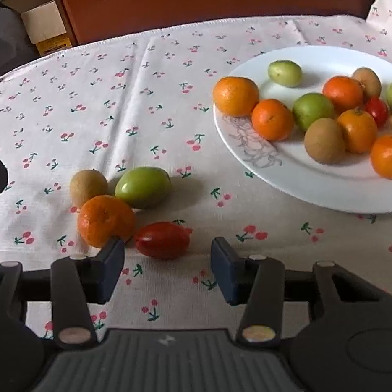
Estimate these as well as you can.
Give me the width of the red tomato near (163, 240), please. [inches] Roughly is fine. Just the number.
1
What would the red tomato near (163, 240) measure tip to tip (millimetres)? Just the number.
31
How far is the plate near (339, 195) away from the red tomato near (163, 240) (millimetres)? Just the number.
106
